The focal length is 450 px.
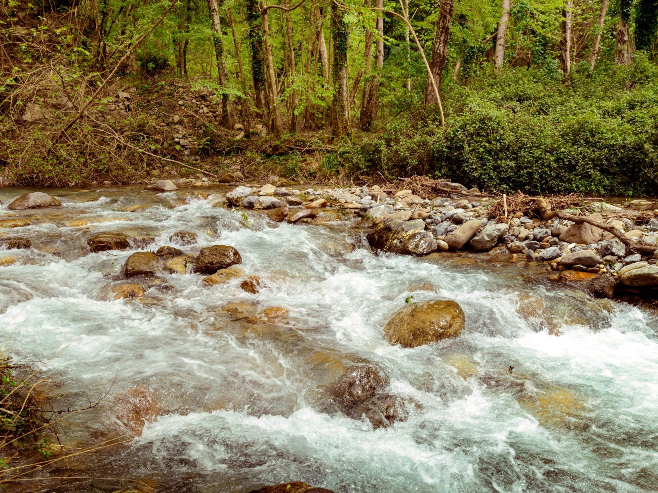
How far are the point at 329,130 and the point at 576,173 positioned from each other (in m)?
8.92

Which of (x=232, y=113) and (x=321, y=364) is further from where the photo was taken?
(x=232, y=113)

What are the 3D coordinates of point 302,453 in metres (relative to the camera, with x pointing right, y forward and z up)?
(-0.20, 3.36, -1.54)

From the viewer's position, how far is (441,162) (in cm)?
1122

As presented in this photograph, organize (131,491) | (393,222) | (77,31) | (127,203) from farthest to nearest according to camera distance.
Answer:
1. (77,31)
2. (127,203)
3. (393,222)
4. (131,491)

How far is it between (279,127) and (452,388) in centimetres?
1236

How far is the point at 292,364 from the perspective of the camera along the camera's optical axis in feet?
14.9

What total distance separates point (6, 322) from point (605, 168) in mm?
11242

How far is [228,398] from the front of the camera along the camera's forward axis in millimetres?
4008

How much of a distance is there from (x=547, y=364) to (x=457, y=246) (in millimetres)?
3251

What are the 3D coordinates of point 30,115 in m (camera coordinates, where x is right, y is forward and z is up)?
(-7.84, 11.69, 3.45)

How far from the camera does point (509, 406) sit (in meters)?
4.05

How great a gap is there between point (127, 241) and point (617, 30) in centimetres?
1856

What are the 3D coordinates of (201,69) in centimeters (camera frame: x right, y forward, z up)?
(-695, 2451, 964)

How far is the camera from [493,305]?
19.2ft

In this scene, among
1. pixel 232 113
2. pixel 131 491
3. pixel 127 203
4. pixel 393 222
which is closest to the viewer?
pixel 131 491

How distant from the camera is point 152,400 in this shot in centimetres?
384

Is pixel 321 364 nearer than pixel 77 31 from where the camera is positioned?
Yes

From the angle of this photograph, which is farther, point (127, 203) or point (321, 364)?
point (127, 203)

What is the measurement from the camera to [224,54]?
50.4 ft

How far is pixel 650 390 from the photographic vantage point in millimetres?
4290

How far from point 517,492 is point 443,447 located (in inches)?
23.2

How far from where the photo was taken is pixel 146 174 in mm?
13510
